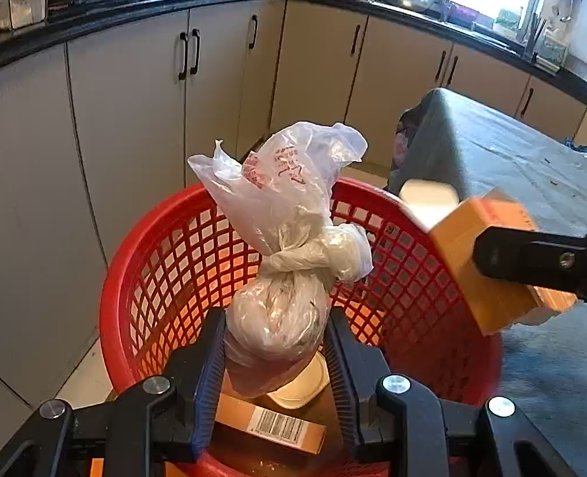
1. Is the point at (73, 121) further away from the camera than the grey cabinets at (9, 199)?
yes
2. Check which of the point at (483, 12) and the carton at (464, 264) is farther from the camera.
the point at (483, 12)
3. Quick one: the point at (397, 87) nearer the lens than the point at (121, 428)?
no
4. Please tell me the depth of the point at (173, 77) as seen from the camera. Measure in centimetres.
roughly 77.8 cm
5. The point at (69, 89) or the point at (223, 130), farther from camera?
the point at (223, 130)
6. Measure how far the point at (69, 89) and the point at (173, 77) are from each other. Measure in centimetres.
roughly 34.6 cm
7. Length of the straight line joining the carton at (464, 264) and the grey cabinets at (9, 199)? Measure in centimetres.
roughly 60.5 cm
8. From the point at (397, 87), how far is the point at (483, 12)? Measure in centimetres.
roughly 87.1 cm
